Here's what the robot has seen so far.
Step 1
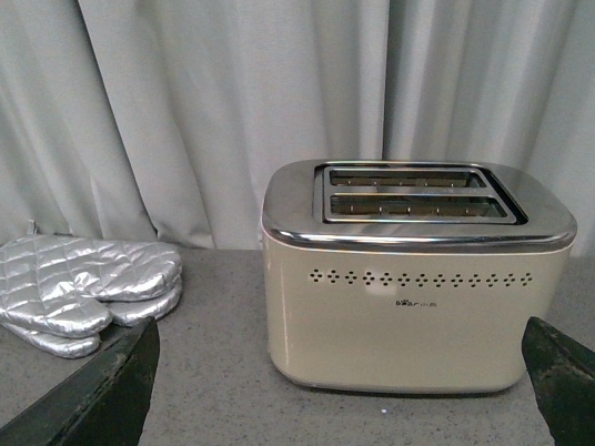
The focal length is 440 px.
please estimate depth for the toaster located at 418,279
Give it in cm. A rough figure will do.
33
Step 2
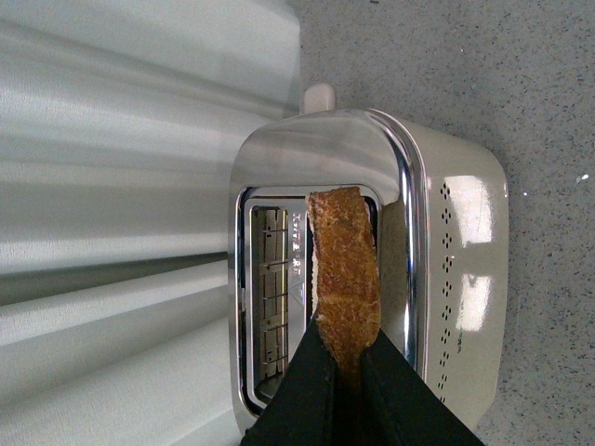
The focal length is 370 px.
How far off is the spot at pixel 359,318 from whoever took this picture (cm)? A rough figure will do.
8
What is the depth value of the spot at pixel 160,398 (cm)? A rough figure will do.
34
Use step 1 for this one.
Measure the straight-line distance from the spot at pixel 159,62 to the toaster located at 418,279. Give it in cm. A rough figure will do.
38
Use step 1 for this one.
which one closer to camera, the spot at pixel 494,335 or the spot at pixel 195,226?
spot at pixel 494,335
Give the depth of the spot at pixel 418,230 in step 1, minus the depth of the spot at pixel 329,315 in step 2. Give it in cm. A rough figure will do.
24
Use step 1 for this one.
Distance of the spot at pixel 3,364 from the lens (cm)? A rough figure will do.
45
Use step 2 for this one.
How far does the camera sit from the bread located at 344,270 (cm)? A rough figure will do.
8
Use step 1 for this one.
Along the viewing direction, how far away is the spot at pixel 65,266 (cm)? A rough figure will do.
53
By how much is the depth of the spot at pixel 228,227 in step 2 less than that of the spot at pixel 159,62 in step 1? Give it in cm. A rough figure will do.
23
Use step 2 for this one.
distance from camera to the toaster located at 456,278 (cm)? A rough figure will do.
21
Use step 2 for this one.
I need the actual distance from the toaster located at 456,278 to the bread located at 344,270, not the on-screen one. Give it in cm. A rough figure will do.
15
